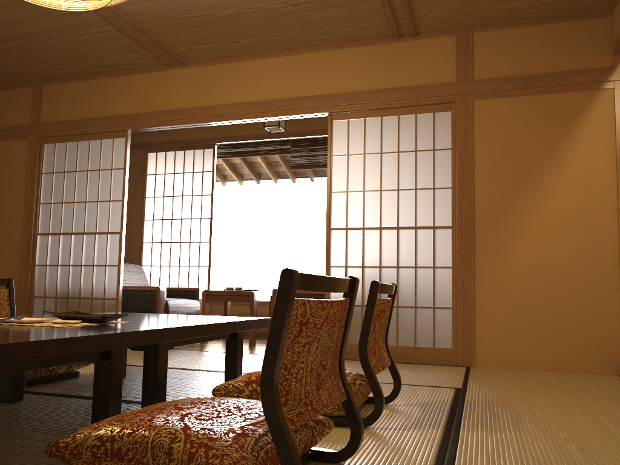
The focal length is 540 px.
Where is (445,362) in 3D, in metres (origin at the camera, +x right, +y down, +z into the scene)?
(0.98, 0.86, 3.86)

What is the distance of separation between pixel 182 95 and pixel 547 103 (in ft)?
9.76

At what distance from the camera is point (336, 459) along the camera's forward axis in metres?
1.55

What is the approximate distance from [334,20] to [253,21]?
0.60 m

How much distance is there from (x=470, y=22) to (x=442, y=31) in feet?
0.70

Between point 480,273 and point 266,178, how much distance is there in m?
4.93

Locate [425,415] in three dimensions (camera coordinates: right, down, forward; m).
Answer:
(0.48, 0.71, 2.21)

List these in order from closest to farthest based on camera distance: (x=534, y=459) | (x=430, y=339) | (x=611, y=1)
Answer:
(x=534, y=459) < (x=611, y=1) < (x=430, y=339)

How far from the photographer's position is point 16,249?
16.9 feet

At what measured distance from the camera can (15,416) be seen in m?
2.04

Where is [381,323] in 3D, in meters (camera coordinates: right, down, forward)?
(0.29, 0.32, 2.16)

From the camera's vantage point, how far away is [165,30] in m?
4.17

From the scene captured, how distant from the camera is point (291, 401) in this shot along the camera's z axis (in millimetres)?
1238

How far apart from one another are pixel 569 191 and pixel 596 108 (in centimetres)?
61

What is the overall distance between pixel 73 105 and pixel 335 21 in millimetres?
2696

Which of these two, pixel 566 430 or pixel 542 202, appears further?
pixel 542 202

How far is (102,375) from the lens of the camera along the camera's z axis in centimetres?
182

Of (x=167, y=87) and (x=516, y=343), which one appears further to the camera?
(x=167, y=87)

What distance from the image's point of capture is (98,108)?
500cm

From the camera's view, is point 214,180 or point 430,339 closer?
point 214,180

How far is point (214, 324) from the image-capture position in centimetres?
229

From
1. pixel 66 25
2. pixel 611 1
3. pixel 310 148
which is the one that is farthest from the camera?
pixel 310 148

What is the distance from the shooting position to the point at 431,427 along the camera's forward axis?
2024 millimetres
